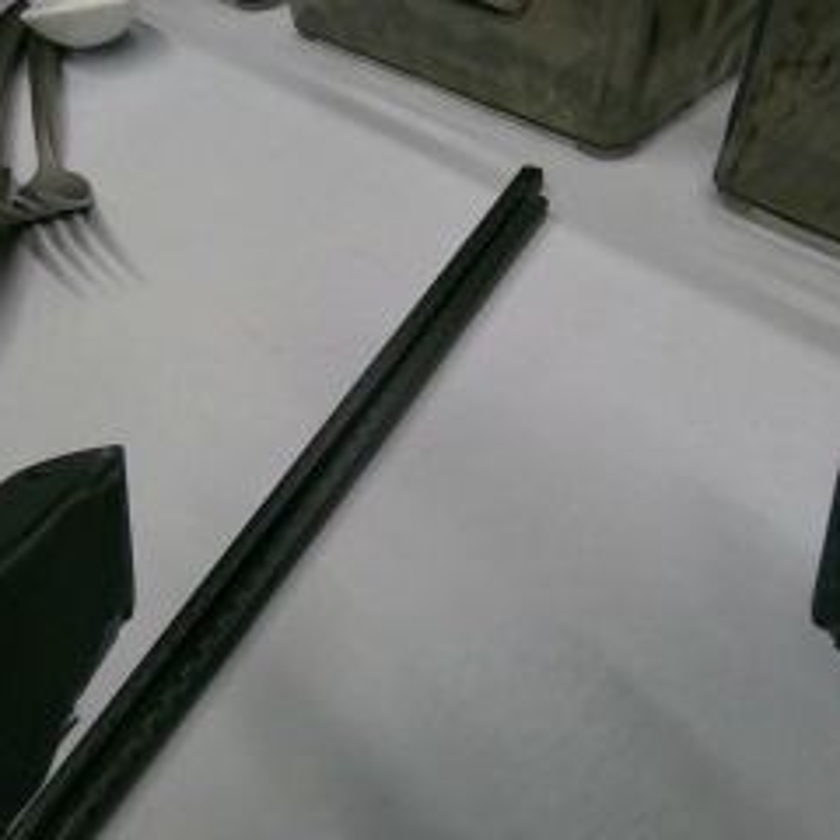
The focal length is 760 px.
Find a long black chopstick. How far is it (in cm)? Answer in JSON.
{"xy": [99, 796], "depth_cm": 11.7}
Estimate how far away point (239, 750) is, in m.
0.12
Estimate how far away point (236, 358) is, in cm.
17.9
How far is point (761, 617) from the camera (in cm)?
12.8
